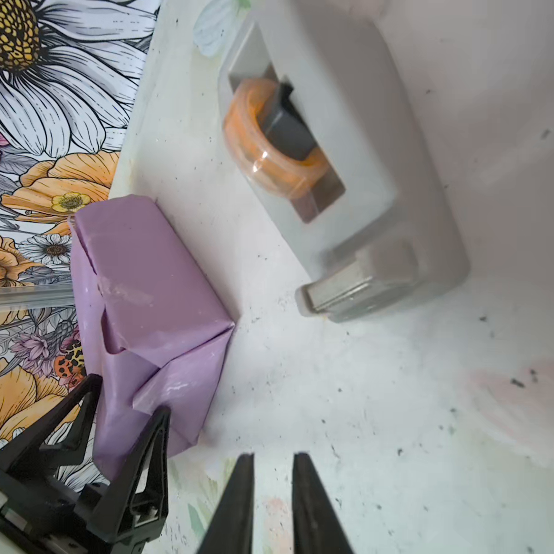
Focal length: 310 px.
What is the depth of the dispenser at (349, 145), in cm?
11.4
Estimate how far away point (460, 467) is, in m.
0.118
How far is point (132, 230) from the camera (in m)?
0.269
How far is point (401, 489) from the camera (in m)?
0.138
